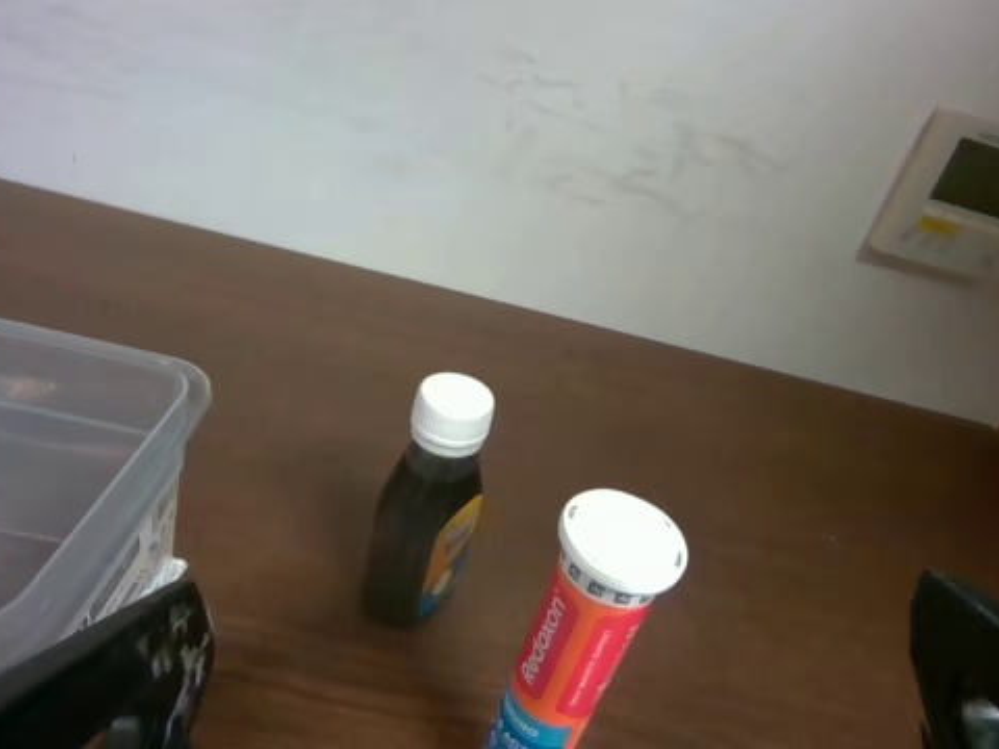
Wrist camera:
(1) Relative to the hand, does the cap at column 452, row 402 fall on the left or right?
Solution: left
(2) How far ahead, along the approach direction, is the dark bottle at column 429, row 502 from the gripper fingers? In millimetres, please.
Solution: roughly 147 mm
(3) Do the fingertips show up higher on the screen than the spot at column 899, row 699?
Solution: yes
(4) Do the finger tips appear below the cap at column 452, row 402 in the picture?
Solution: yes
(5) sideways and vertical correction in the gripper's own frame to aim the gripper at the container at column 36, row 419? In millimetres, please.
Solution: 188 mm left / 49 mm down
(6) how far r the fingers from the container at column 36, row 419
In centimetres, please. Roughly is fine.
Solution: roughly 24 cm
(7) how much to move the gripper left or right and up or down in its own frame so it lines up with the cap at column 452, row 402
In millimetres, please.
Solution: 31 mm left / 44 mm down
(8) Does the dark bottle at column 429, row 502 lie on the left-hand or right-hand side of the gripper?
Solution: left
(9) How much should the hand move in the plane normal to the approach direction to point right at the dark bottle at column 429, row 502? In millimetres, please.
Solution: 41 mm left / 84 mm down
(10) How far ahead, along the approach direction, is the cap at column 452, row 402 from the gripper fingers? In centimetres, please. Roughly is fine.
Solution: roughly 15 cm
